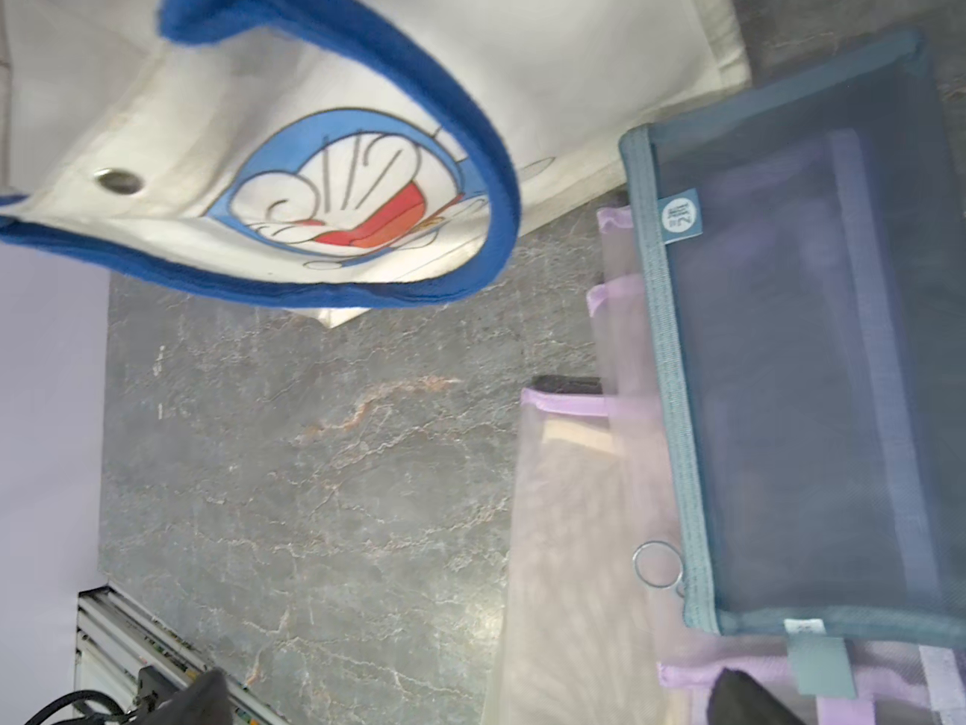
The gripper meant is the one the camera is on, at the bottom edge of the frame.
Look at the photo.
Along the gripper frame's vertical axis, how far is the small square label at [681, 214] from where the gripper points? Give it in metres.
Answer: 0.06 metres up
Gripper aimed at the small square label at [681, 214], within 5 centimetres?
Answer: no
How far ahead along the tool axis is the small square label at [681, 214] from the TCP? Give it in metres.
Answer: 0.20 metres
